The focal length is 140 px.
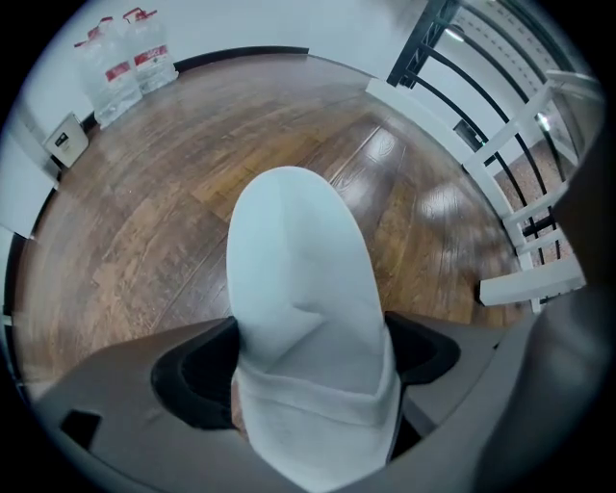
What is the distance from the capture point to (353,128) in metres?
0.332

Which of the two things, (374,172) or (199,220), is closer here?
(199,220)

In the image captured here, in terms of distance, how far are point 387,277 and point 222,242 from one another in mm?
236

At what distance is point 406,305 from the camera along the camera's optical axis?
19.0cm

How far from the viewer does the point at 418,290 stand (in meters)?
0.203

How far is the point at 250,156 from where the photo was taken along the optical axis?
22.7 cm

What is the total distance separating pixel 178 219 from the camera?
0.548 feet

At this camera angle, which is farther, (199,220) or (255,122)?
(255,122)

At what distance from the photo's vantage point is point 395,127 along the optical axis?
418 millimetres

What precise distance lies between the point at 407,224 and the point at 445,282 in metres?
0.139

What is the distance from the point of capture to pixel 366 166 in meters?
0.279

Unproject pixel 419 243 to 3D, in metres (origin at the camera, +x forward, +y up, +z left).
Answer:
(0.238, 0.004, -0.203)

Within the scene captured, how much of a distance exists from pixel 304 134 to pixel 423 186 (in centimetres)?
32.6

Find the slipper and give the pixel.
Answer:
[299, 290]

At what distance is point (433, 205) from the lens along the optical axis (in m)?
0.293

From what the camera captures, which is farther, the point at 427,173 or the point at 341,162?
the point at 427,173

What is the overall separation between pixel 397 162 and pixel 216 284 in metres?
0.464

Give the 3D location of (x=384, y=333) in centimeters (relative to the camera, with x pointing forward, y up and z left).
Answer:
(8.6, -6.2, -5.1)
